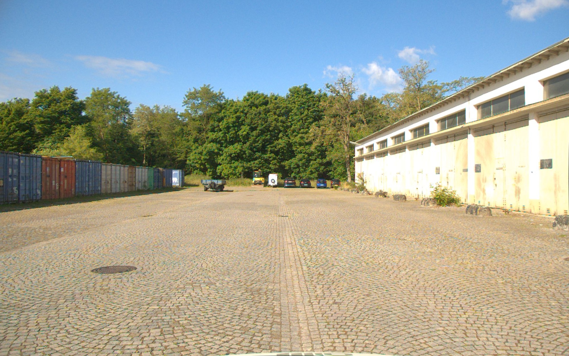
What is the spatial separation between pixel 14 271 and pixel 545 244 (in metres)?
10.3

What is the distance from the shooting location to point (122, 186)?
144ft

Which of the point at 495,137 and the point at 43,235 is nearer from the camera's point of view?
the point at 43,235

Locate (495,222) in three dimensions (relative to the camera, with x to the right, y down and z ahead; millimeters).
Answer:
(6458, 1415, 14962)

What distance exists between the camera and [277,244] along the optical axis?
1164cm

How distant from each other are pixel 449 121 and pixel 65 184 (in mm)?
24653

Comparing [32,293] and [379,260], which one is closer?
[32,293]

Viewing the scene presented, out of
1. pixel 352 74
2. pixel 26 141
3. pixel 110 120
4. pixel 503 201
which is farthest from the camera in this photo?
pixel 110 120

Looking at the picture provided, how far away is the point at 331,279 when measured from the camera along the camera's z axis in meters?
7.38

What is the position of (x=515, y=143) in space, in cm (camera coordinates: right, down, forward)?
(947, -125, 2004)

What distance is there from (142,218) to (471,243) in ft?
46.8

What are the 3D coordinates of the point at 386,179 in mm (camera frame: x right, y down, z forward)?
(8886, 367, 43457)

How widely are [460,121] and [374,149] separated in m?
22.4

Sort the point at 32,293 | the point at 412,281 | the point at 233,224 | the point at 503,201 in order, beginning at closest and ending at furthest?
1. the point at 32,293
2. the point at 412,281
3. the point at 233,224
4. the point at 503,201

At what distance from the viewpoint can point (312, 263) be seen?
8.79m

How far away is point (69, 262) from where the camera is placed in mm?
8852

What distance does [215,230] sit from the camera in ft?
47.9

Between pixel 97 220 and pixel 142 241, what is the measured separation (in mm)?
7609

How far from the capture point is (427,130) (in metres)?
31.8

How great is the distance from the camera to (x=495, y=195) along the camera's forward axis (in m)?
21.9

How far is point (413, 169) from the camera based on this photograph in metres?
35.2

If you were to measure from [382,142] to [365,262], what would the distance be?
38.2 m
